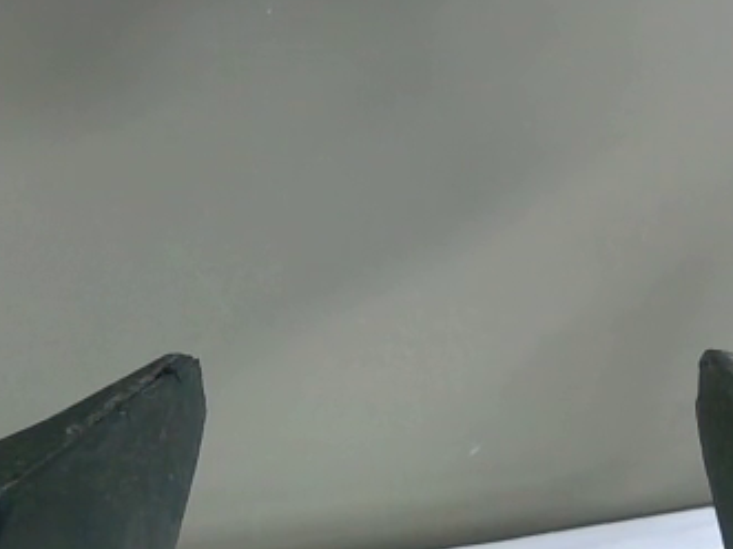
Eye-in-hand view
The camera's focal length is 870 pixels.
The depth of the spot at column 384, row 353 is twenty-four centimetres.
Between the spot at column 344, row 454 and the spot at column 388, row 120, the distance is ten centimetres.
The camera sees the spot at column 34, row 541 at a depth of ten centimetres.
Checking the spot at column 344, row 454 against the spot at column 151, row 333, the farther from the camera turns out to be the spot at column 344, row 454.
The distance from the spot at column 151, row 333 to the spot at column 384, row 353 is six centimetres.
